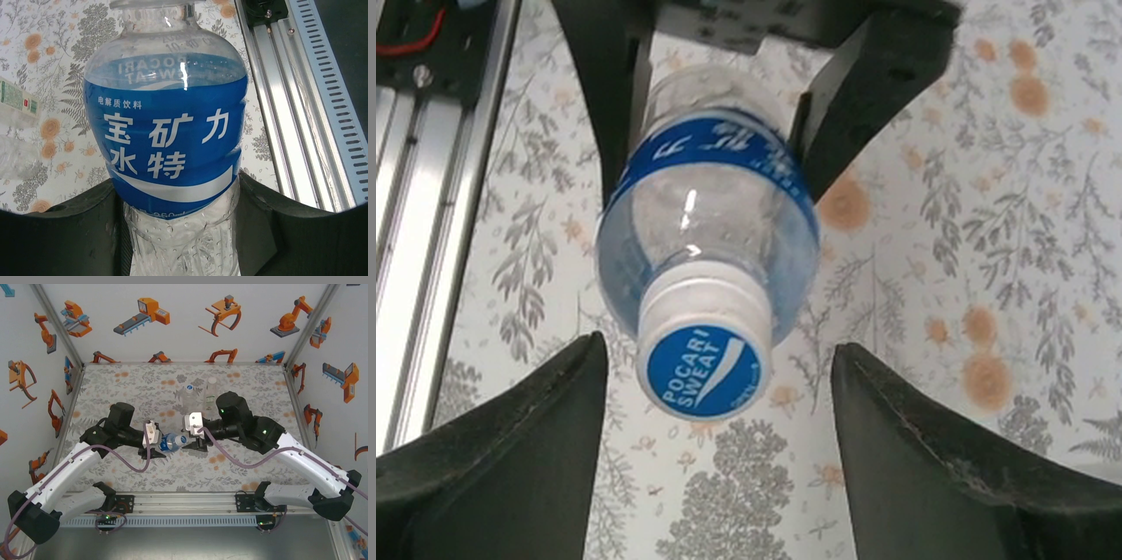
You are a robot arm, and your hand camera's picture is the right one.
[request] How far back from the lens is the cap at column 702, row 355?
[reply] 0.146 m
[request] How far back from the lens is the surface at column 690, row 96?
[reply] 0.223 m
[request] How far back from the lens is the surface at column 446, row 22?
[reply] 0.451 m
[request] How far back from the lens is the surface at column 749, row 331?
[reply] 0.146 m
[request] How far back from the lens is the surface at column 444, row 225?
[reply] 0.433 m
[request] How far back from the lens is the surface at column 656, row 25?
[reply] 0.234 m
